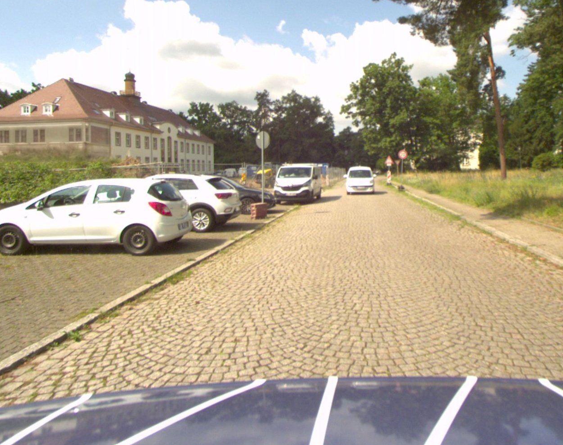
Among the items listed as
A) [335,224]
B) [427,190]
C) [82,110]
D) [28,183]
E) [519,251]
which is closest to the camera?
[519,251]

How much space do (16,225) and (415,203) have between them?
1557cm

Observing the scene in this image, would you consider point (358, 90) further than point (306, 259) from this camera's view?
Yes

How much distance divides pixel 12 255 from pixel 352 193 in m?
20.9

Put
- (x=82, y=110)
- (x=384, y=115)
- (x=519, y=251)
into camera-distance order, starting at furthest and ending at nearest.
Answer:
(x=82, y=110)
(x=384, y=115)
(x=519, y=251)

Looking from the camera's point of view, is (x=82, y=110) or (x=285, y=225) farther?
(x=82, y=110)

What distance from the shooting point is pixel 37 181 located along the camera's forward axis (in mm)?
19859

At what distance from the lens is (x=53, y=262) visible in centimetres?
885

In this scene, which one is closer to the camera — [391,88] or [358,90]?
[391,88]

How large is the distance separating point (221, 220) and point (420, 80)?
50.9 meters

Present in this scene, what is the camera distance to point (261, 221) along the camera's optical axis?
14.3 meters

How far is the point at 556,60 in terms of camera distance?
14.8m

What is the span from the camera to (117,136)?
6729 cm

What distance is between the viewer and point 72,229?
8.48 meters

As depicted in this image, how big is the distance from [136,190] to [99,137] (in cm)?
6026

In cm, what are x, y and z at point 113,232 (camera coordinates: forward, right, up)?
(837, -309, -13)

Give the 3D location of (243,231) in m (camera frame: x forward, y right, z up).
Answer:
(12.30, -0.97, -0.22)

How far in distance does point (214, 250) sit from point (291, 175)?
13.0m

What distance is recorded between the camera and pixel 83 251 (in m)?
8.56

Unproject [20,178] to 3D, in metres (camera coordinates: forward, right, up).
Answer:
(19.65, -11.19, 2.05)

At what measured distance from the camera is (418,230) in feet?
35.3

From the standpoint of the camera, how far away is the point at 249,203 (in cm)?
1564

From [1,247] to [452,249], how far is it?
29.0 feet
